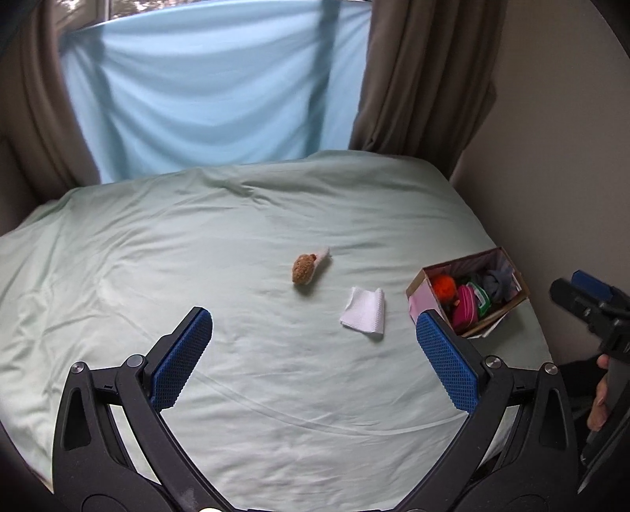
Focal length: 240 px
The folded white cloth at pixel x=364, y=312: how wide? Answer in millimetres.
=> 87 millimetres
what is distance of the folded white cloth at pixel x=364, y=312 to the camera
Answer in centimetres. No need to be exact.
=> 50 centimetres
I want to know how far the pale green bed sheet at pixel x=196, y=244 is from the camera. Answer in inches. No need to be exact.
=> 22 inches
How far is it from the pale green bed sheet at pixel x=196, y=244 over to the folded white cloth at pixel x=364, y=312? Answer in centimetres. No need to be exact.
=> 43 centimetres
